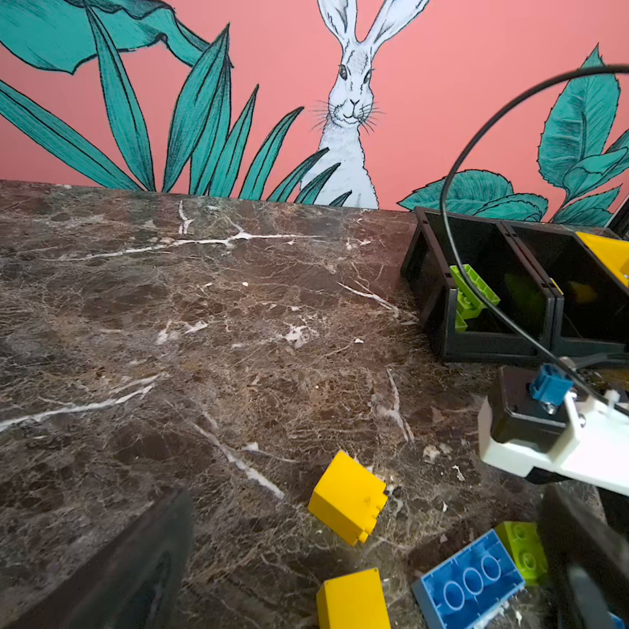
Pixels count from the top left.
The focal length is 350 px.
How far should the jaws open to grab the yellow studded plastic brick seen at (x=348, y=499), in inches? 1.7in.
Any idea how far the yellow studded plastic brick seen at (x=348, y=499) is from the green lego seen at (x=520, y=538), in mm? 124mm.
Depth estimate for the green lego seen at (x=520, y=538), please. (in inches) 9.6in.
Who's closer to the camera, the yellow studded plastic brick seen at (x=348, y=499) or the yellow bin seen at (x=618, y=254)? The yellow studded plastic brick.
